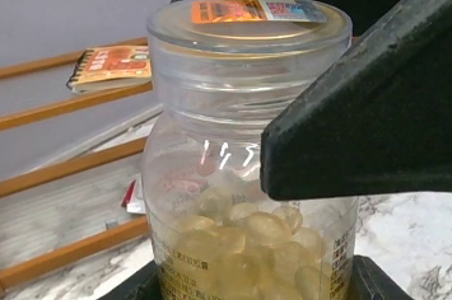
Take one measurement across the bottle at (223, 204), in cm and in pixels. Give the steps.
Actual size ≈ 4.5 cm
Edges: (146, 207), (356, 200)
Size in the image = √((356 - 146)² + (207 - 200)²) = 210 px
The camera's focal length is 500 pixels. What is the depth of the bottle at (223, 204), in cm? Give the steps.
Distance from the camera = focal length · actual size / size in the image = 500 · 4.5 / 210 = 10.7 cm
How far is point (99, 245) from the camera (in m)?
0.514
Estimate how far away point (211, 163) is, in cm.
9.4
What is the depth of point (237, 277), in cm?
10.4
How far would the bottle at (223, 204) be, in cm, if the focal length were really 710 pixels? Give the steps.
Distance from the camera = focal length · actual size / size in the image = 710 · 4.5 / 210 = 15.2 cm
